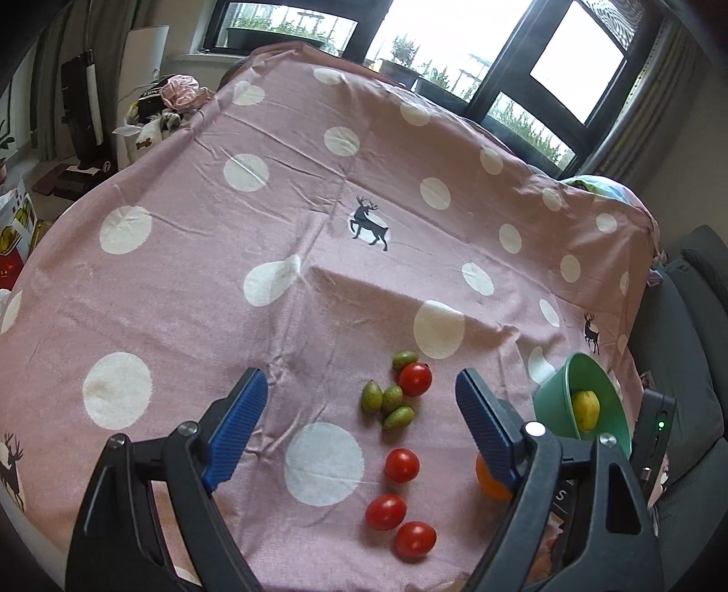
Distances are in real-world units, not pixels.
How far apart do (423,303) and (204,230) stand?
26.3 cm

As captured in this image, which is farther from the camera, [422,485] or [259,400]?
[422,485]

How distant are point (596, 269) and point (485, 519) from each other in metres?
0.65

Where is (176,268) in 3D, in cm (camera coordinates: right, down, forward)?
(-19.0, -3.0, 23.4)

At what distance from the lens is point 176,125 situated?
398 mm

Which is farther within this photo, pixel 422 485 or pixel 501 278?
pixel 501 278

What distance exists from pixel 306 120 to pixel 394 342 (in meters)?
0.40

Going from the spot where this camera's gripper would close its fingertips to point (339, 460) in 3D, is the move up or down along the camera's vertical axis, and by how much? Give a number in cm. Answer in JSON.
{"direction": "down", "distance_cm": 9.2}

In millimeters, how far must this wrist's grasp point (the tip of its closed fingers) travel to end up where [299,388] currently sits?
97

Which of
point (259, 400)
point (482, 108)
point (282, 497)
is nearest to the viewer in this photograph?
point (259, 400)

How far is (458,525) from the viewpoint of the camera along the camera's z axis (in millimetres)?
173

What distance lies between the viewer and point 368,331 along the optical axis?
0.903 feet

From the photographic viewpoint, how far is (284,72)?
40.2 cm

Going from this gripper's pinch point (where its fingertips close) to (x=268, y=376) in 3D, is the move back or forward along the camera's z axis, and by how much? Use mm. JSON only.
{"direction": "forward", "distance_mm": 55}

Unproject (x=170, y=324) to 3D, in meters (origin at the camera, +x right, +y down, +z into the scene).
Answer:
(-0.172, 0.023, 0.202)

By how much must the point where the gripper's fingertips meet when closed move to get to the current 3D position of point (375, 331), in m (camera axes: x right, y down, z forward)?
(0.010, -0.002, 0.147)

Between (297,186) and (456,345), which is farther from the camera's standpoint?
(297,186)

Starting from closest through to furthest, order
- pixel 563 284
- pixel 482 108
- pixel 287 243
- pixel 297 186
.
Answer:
pixel 287 243, pixel 297 186, pixel 563 284, pixel 482 108

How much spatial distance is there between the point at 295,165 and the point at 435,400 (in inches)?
14.71

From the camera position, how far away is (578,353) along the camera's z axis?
0.29m

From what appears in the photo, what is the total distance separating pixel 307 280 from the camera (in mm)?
263

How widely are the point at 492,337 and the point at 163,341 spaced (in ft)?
1.16

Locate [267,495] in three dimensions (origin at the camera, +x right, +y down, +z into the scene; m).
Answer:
(-0.065, 0.132, 0.143)

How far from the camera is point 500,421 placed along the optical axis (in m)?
0.08

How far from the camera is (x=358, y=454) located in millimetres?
200

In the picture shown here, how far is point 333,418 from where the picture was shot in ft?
0.69

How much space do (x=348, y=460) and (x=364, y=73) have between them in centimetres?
69.1
